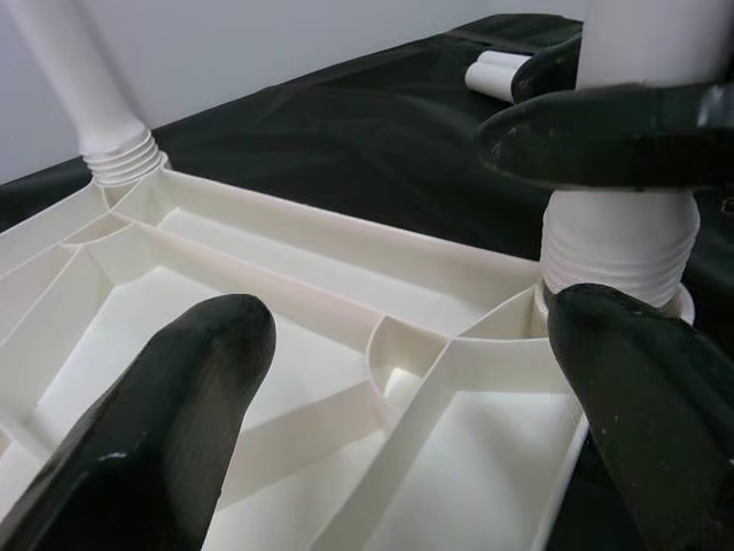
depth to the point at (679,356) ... 6.7 cm.
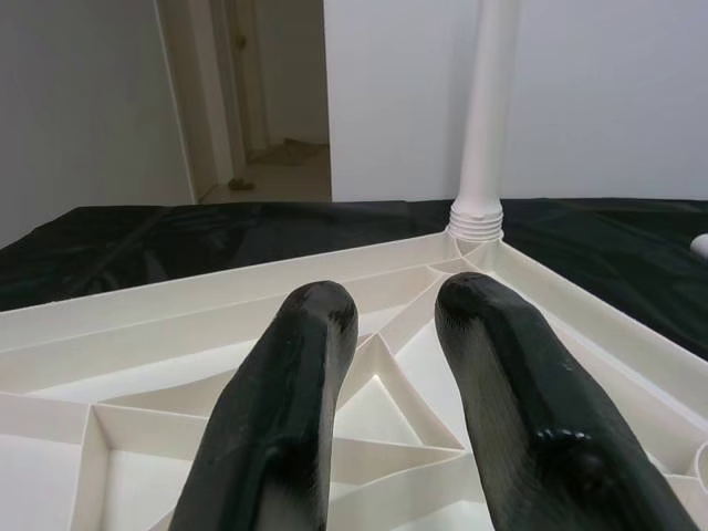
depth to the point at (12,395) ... 24.7 cm.
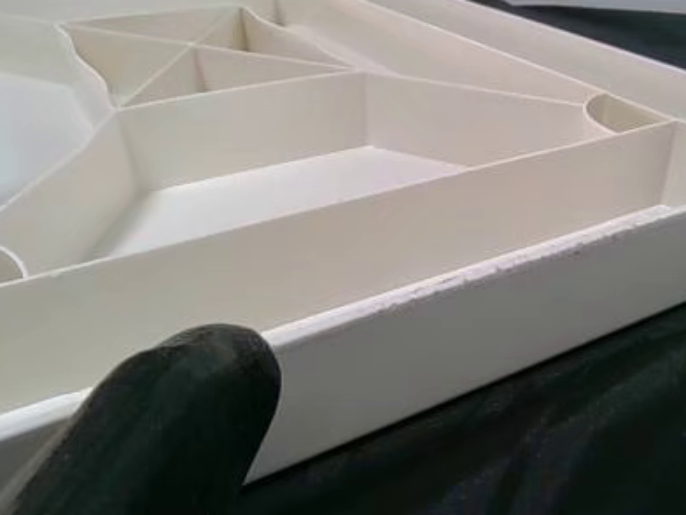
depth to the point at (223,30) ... 36.9 cm.
